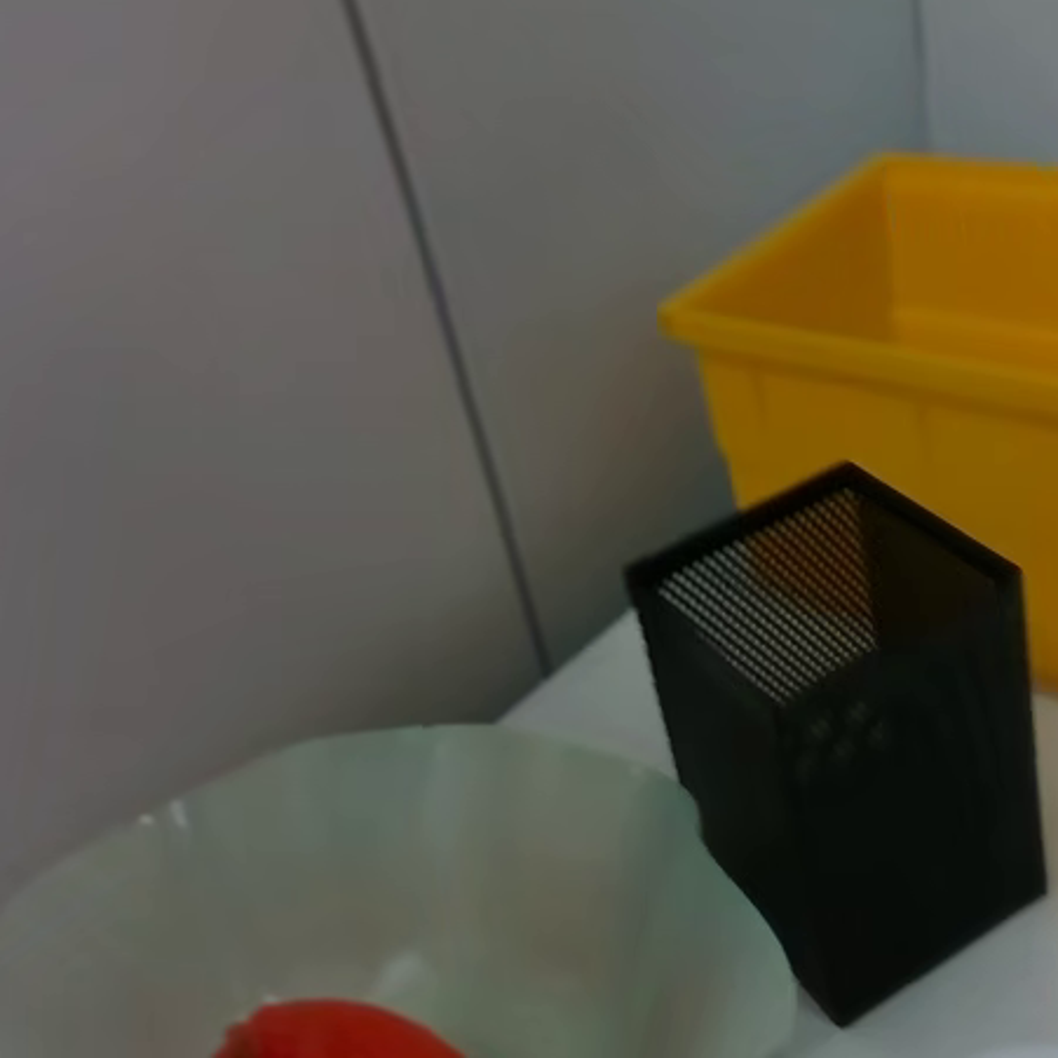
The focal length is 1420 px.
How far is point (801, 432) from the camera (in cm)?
46.2
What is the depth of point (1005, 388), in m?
0.395
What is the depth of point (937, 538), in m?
0.360
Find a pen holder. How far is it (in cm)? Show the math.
Pixel: (833, 636)
Edge pixels: (765, 504), (972, 938)
Apparent size = √((972 − 765)² + (938 − 504)²) = 481 px
Physical size ≈ 12.6 cm
Depth = focal length × physical size ÷ apparent size = 1420 × 12.6 ÷ 481 = 37.2 cm
